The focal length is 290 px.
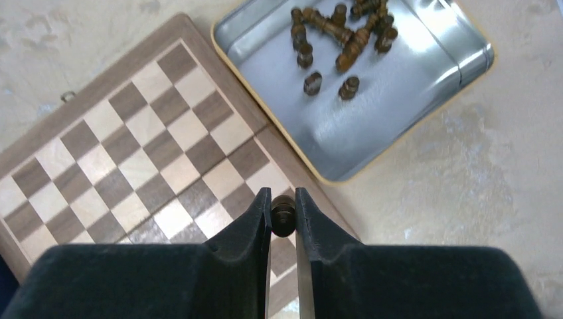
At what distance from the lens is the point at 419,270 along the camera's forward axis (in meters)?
0.032

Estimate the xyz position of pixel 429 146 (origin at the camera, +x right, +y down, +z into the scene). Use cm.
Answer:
(14.4, -1.8, 29.0)

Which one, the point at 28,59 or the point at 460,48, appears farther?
the point at 28,59

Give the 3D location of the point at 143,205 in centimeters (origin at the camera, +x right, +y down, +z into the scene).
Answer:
(-13.8, 4.0, 27.5)

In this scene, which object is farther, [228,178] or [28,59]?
[28,59]

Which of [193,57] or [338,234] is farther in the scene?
[193,57]

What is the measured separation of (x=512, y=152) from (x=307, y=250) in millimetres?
311

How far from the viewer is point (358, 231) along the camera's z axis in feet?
0.955

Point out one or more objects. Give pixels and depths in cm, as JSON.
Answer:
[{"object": "tin", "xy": [386, 93], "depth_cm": 29.0}, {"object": "held dark chessman", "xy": [283, 216], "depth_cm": 12.5}]

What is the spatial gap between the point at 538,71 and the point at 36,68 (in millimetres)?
529

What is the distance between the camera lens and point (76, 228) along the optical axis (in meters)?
0.277

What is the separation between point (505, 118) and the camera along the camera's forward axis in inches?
11.33

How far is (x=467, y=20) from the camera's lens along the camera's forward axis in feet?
0.782

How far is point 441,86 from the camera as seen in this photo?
0.287 metres

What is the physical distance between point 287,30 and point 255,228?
260 mm

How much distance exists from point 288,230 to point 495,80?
291 millimetres

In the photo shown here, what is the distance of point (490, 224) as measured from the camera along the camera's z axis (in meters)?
0.286

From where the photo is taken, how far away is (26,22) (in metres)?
0.315
